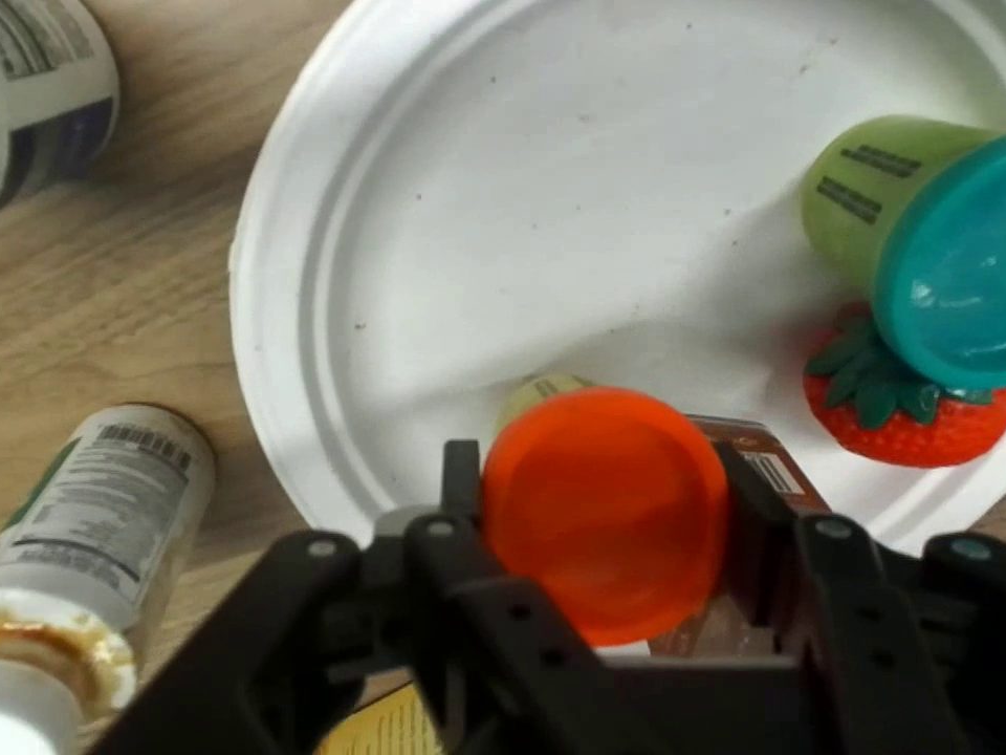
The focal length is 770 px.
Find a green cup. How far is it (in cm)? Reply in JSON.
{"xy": [959, 258], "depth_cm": 14.7}
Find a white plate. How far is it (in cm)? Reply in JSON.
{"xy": [509, 242], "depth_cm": 19.5}
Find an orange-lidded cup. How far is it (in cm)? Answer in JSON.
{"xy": [604, 535], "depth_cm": 15.1}
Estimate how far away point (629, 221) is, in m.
0.193
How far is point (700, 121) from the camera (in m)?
0.181
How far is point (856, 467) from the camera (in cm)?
22.7
